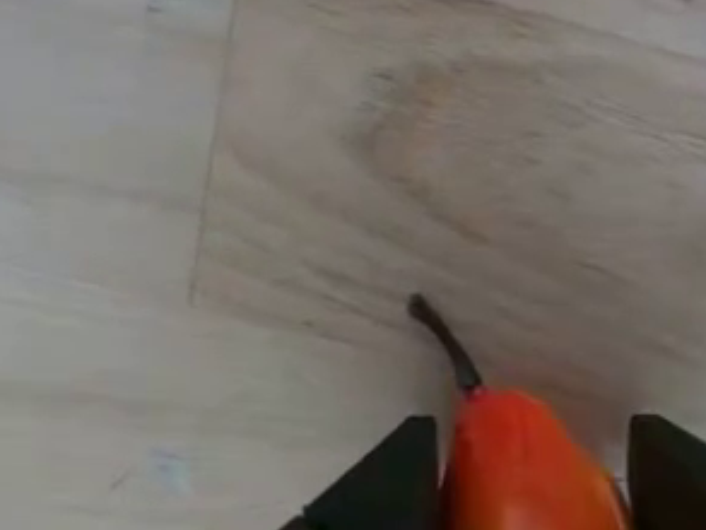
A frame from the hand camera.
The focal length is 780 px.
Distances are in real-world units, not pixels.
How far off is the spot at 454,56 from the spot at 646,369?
I'd say 5.3 centimeters.
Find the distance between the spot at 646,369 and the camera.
I'd say 11.0 centimeters.
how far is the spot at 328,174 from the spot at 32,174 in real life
Roughly 3.9 centimeters in a straight line.
